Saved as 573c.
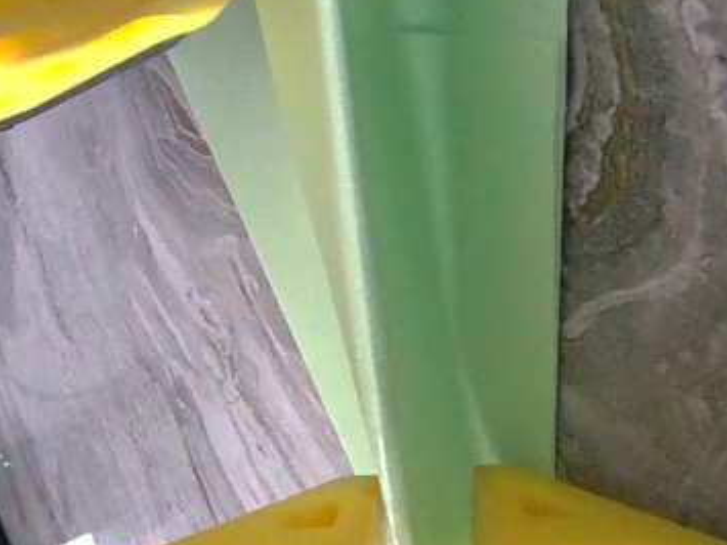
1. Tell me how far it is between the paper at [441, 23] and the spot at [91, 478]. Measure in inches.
8.3 inches
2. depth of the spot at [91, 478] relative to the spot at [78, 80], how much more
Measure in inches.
5.9 inches
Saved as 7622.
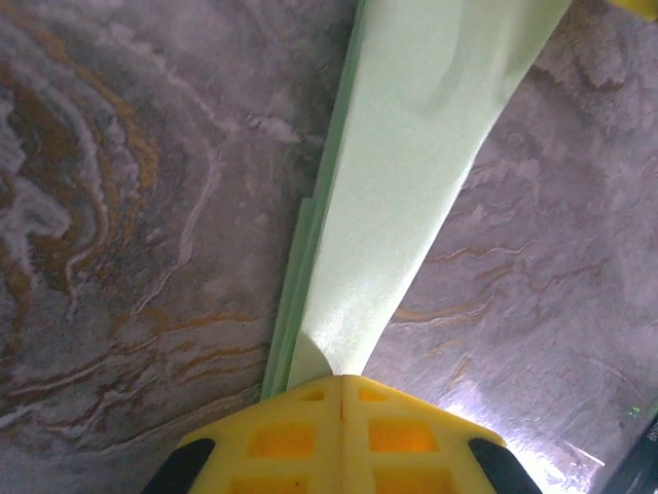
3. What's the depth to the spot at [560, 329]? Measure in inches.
6.8 inches
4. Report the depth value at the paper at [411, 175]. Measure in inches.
3.6 inches
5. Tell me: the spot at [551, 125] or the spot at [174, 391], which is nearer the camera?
The spot at [174, 391]
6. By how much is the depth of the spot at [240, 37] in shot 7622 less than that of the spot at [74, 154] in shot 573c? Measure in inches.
5.5 inches
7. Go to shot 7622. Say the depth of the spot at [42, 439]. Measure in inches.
2.5 inches
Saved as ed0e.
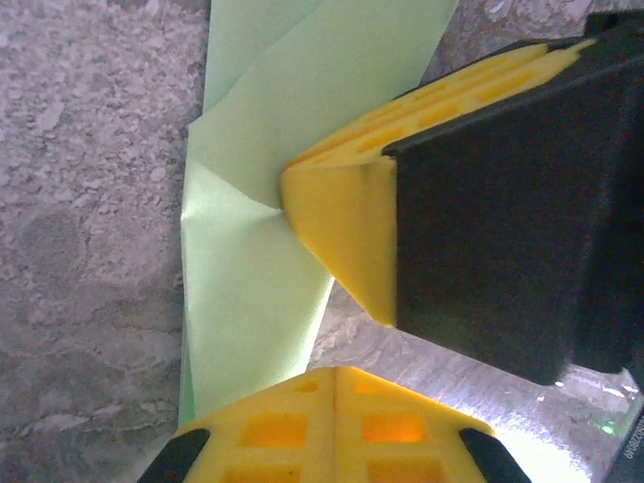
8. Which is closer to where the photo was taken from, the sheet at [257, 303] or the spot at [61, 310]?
The spot at [61, 310]
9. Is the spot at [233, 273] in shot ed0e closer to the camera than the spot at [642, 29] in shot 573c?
No
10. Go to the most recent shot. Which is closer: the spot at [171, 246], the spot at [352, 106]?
The spot at [171, 246]
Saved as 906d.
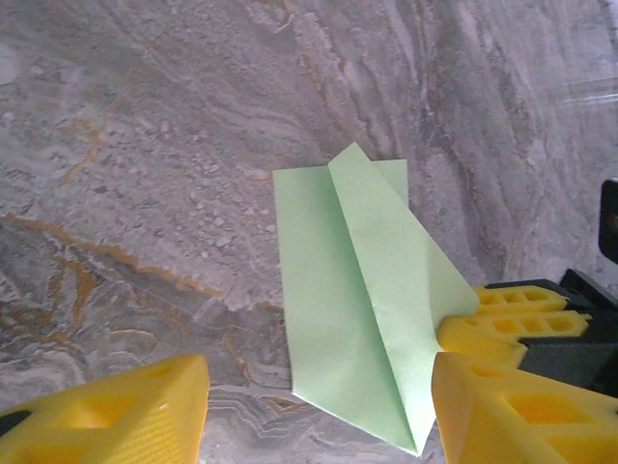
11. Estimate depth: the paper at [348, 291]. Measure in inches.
7.8 inches
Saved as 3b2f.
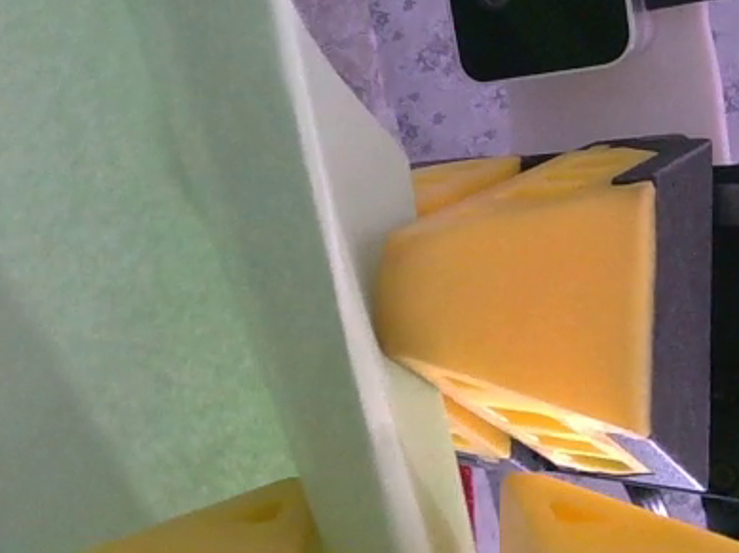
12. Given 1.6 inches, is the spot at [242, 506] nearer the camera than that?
No
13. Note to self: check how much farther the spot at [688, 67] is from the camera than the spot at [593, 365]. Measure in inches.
2.8 inches
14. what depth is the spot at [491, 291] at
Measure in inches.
3.6 inches
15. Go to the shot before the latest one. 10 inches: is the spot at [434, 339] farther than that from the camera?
No
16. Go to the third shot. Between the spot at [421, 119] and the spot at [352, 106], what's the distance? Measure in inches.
1.4 inches
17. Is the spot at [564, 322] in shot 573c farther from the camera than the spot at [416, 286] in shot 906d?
No
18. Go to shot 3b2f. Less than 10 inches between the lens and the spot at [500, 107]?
No
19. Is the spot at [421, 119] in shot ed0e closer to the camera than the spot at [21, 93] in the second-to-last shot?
Yes
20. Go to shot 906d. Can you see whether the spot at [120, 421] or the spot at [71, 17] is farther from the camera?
The spot at [71, 17]
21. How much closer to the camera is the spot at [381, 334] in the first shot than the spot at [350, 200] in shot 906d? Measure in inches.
3.2 inches
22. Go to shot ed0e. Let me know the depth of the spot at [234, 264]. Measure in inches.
3.7 inches
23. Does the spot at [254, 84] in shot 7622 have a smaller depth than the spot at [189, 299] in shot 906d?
Yes
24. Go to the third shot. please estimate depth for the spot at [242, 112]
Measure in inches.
3.5 inches
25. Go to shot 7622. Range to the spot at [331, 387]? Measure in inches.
3.2 inches
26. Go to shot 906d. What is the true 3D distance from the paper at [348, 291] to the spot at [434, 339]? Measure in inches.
2.0 inches
